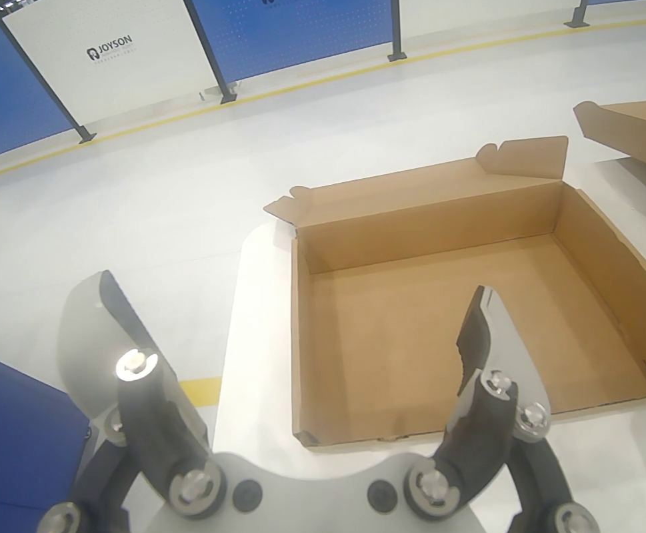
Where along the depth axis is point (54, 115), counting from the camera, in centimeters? ~297.3 centimeters.
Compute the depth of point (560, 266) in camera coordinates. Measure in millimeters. ~351 millimeters.
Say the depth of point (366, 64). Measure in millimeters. ~2823 millimeters.
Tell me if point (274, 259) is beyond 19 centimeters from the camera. Yes.
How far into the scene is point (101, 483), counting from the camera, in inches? ~2.8 inches.
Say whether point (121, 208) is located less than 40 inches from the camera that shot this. No.
